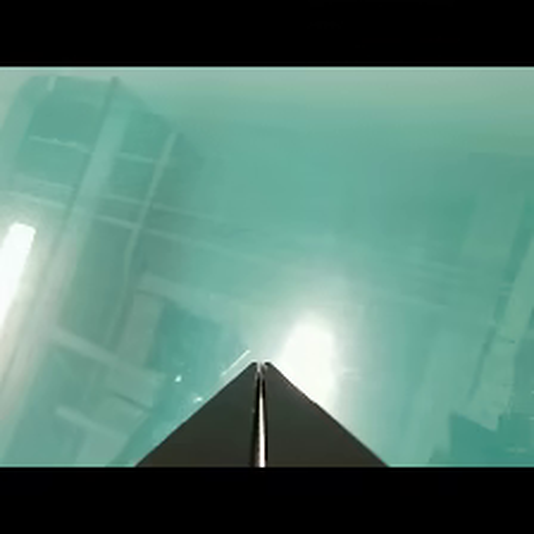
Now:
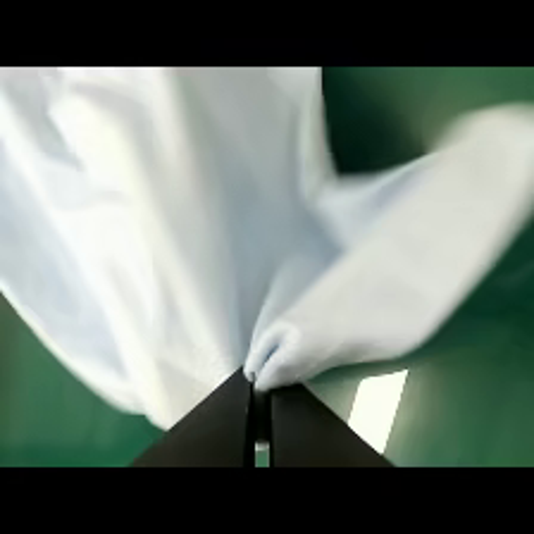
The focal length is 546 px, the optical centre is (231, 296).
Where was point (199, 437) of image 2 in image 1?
on the gripper
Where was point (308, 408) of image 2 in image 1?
on the gripper
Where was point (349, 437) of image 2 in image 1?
on the gripper
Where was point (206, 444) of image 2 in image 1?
on the gripper
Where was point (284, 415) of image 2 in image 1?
on the gripper
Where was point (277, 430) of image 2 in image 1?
on the gripper
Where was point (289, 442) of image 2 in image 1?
on the gripper
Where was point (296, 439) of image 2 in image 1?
on the gripper
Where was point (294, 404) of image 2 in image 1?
on the gripper
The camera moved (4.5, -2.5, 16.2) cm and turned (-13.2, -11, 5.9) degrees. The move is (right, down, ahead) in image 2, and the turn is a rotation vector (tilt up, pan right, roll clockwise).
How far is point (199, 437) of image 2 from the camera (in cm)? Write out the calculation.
Same point in image 1: it moves with the camera, so can't triangulate
Depth by eye ≈ 11.5 cm
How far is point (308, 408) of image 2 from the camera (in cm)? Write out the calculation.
Same point in image 1: it moves with the camera, so can't triangulate
Depth by eye ≈ 13.3 cm
